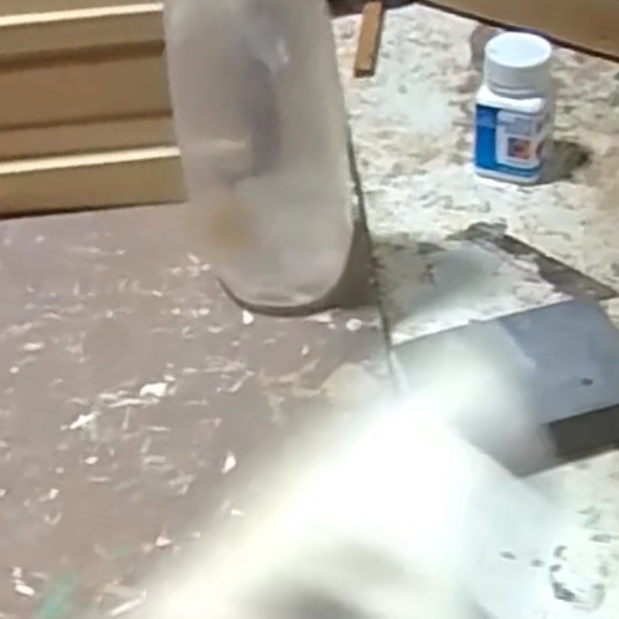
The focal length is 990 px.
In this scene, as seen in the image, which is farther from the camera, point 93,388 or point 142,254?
point 142,254

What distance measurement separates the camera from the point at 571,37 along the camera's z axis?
0.68 m

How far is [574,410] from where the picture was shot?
406 millimetres

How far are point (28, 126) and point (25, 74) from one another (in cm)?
2.8

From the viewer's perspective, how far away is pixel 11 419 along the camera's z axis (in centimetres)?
44.6

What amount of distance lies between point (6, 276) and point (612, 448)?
1.055 feet

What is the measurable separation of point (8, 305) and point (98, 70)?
0.422 feet

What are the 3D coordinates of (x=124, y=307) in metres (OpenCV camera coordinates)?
(-0.092, 0.000, 0.502)

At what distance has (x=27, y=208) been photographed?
56.6 cm

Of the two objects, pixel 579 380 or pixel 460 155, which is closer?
pixel 579 380

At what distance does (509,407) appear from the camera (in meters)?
0.41

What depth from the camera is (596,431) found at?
405 millimetres

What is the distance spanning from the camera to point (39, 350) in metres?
0.48

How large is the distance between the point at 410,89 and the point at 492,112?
125mm

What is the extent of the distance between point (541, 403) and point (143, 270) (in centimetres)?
22.4

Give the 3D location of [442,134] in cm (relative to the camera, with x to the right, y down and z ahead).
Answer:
(8.3, -10.8, 62.5)

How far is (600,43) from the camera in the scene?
672 millimetres

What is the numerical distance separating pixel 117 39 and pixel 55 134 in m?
0.07

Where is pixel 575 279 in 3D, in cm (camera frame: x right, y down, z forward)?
(13.7, -1.6, 50.5)

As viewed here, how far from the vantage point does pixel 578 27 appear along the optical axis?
674 mm

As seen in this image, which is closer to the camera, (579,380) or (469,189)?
(579,380)

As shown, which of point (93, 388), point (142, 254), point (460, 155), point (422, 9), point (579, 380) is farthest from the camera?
point (422, 9)

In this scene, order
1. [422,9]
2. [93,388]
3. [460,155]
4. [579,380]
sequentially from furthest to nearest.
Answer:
1. [422,9]
2. [460,155]
3. [93,388]
4. [579,380]
